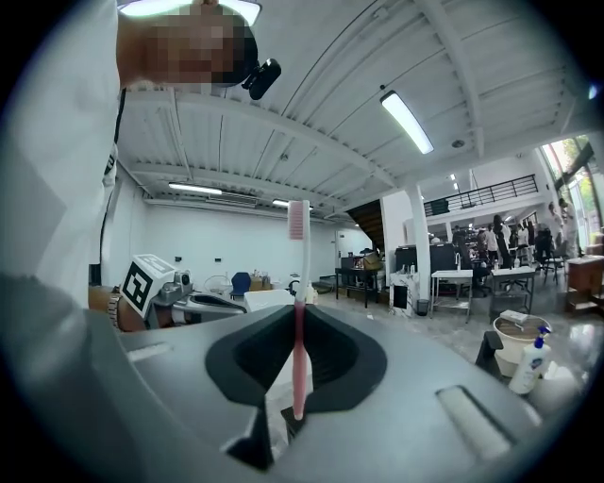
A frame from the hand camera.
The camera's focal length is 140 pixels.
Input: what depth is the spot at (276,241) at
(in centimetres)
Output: 486.7cm.
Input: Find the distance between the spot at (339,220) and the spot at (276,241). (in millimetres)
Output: 2520mm.
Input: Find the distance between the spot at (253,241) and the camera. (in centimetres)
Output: 449.7cm.
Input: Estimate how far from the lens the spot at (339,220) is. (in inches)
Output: 213.7in.
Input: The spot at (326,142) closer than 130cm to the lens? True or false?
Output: False.
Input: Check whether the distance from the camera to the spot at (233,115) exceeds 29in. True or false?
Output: True.
